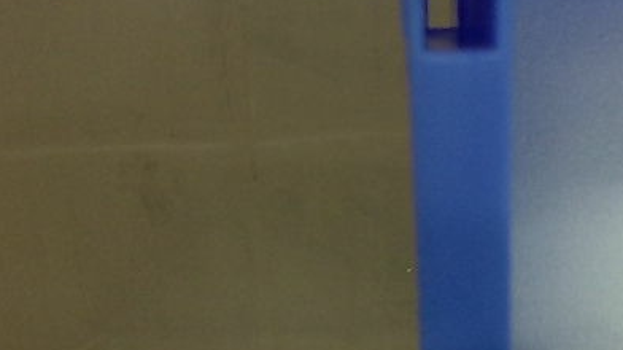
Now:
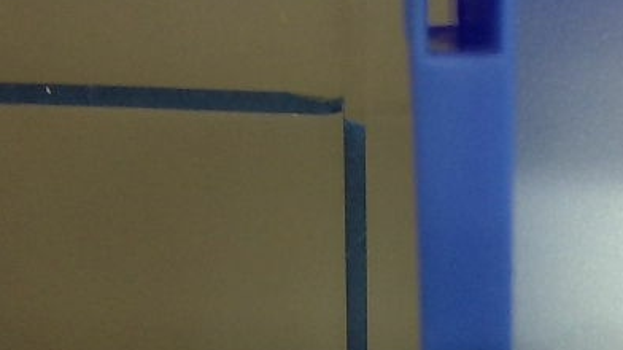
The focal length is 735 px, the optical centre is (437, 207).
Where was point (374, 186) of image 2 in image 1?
out of view
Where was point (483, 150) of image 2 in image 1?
moved
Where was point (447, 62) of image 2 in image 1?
moved
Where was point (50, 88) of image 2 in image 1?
out of view
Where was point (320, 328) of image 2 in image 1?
out of view
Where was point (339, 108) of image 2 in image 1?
out of view
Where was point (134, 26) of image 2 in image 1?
out of view
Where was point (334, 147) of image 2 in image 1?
out of view
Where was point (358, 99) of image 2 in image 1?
out of view
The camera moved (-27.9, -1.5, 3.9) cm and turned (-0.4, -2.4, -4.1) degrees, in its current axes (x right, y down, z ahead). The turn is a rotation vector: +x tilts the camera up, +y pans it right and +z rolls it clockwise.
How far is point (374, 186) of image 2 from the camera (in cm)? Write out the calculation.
Match in image 1: out of view, so can't triangulate
Depth ~ 34.2 cm
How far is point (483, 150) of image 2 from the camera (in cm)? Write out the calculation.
Match in image 1: it moved, so can't triangulate
Depth ~ 8.8 cm
